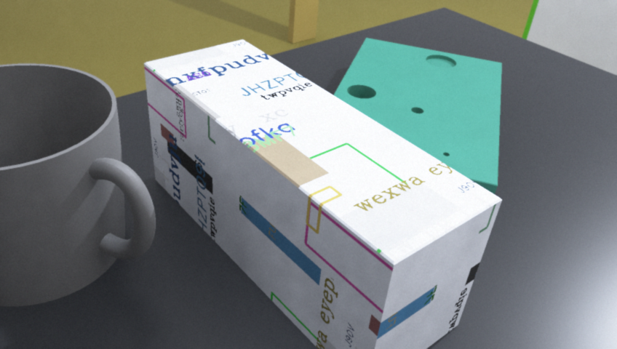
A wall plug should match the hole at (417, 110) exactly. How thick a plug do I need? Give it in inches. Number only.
0.4
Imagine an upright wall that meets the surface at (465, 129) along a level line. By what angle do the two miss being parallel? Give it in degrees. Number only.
90
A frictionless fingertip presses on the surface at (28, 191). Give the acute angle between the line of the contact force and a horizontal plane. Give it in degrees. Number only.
2
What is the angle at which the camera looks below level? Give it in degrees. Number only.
36
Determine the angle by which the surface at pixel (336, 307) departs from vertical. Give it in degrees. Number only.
0
